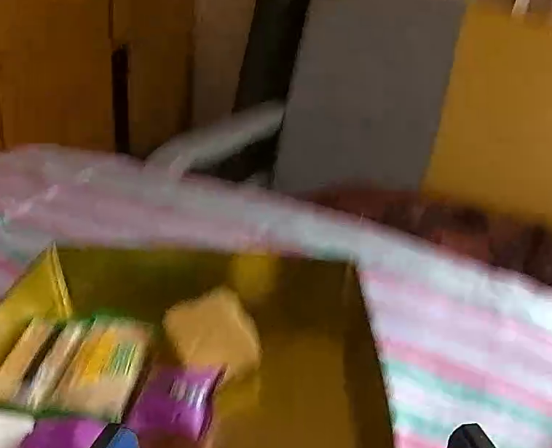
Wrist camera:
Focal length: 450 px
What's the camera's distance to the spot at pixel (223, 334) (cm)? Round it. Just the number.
30
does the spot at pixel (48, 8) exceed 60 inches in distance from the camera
nope
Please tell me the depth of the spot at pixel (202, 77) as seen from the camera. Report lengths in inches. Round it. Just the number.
59
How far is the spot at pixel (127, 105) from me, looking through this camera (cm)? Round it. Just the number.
123
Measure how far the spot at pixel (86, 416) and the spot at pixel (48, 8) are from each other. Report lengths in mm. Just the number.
1031
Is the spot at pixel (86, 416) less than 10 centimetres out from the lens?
nope
